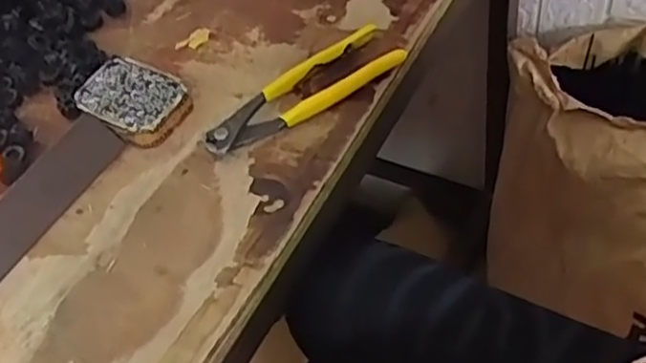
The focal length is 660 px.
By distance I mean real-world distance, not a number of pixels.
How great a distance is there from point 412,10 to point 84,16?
11.54 inches

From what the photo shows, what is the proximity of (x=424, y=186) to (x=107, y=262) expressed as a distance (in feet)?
2.38

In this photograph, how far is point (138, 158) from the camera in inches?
19.70

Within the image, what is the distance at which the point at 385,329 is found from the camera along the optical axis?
456 mm

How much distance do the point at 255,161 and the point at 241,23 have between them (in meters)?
0.15

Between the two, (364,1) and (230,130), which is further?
(364,1)

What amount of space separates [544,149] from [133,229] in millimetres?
458

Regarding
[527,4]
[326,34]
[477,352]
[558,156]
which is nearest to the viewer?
[477,352]

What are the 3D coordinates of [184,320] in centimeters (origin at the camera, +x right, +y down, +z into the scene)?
(-8.5, 8.6, 41.1)

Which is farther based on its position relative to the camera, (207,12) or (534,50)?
(534,50)

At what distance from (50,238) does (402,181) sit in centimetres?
71.6

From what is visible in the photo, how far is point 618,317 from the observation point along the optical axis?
68.4 centimetres

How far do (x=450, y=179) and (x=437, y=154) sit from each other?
2.61 inches

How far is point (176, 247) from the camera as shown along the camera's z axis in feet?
1.47

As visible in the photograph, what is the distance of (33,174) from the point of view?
1.597ft

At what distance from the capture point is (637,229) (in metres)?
0.63

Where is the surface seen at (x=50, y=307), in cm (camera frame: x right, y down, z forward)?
(-17.9, 8.2, 43.6)

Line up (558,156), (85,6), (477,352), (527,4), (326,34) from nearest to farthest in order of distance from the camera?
(477,352)
(326,34)
(85,6)
(558,156)
(527,4)

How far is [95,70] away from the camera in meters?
0.54

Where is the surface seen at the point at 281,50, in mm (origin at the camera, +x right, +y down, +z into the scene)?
(-34, -108, 544)

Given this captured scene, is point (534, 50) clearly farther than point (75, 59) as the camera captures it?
Yes

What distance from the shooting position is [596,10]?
0.73 meters

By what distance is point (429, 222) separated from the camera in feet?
3.62
